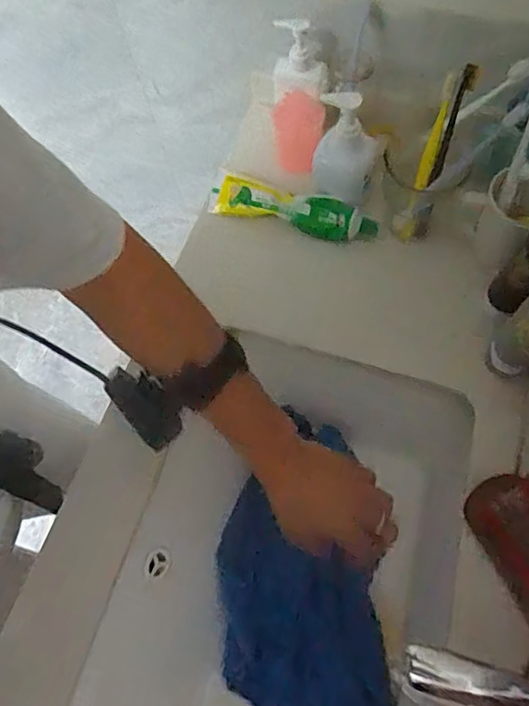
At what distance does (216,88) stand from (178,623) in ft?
2.06

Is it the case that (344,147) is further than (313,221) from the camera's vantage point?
No

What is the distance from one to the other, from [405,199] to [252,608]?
17.50 inches

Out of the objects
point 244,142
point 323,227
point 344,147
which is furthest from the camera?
point 244,142

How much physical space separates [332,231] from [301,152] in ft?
0.53

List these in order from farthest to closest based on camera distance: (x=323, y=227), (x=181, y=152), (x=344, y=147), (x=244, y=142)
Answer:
(x=181, y=152) → (x=244, y=142) → (x=323, y=227) → (x=344, y=147)

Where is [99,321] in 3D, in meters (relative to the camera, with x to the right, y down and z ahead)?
(-0.120, -0.027, 0.387)

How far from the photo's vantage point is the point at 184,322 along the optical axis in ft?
1.28

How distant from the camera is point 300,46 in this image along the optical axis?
0.54 m

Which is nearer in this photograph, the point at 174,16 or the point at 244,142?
the point at 174,16

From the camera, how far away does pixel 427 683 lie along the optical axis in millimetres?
361

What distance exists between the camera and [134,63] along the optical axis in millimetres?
703

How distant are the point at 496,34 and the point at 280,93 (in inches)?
10.07

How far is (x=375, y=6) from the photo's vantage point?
0.52m

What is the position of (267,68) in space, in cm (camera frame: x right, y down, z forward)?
(0.3, -35.6, 60.1)

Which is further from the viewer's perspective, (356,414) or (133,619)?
(356,414)

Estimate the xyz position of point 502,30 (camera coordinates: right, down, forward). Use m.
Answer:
(0.251, -0.337, 0.493)

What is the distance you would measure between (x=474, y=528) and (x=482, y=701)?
15.3 centimetres

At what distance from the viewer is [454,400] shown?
1.780ft

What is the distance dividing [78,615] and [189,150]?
2.080ft

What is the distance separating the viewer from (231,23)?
57.9cm

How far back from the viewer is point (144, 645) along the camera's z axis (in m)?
0.56

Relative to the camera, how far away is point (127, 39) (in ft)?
2.17
